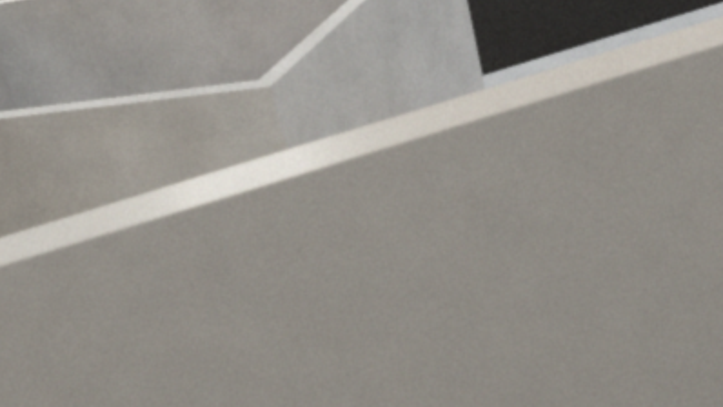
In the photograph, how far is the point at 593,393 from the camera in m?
0.37

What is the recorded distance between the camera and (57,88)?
105.5 centimetres

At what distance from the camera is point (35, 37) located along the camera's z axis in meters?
1.04

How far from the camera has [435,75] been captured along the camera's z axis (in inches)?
33.62

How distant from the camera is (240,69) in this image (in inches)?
38.94

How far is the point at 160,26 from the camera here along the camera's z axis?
39.22 inches

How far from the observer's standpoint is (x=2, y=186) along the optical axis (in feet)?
2.41
